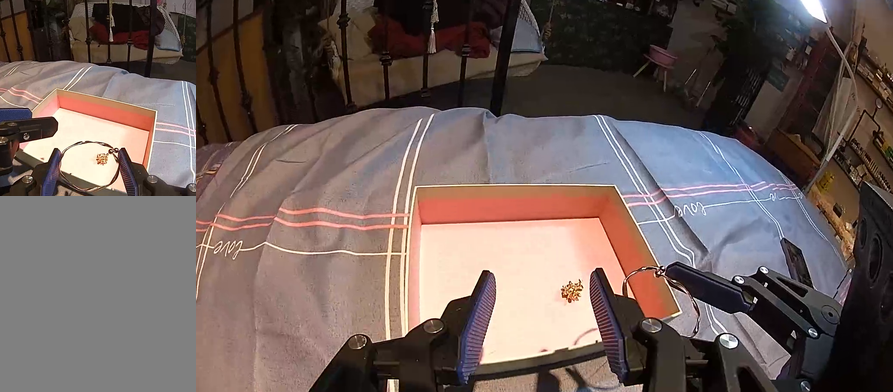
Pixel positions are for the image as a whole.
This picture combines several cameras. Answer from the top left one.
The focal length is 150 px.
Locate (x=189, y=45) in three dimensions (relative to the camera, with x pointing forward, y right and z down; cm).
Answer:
(180.9, 139.7, -82.8)

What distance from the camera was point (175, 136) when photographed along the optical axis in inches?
9.31

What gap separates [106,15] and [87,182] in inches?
58.15

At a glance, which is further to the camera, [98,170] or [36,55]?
[36,55]

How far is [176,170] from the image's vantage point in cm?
18.0

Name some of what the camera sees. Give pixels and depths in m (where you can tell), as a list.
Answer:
- thin twisted bangle [65,174]
- small gold brooch [101,159]: 0.204 m

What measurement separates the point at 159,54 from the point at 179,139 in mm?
1130

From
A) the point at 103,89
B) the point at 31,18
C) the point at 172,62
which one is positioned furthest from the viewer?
the point at 172,62

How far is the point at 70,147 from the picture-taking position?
0.226 m

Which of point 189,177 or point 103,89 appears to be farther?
point 103,89

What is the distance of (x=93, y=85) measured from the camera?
37.3cm

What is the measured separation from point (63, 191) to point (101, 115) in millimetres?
156

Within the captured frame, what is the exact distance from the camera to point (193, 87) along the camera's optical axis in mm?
362

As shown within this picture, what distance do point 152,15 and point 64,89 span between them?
0.612 metres

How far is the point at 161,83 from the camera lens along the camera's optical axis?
15.03 inches

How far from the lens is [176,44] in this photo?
1.172 m

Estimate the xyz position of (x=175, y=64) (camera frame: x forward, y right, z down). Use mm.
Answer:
(1789, 1084, -486)

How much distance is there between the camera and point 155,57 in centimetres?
120.2
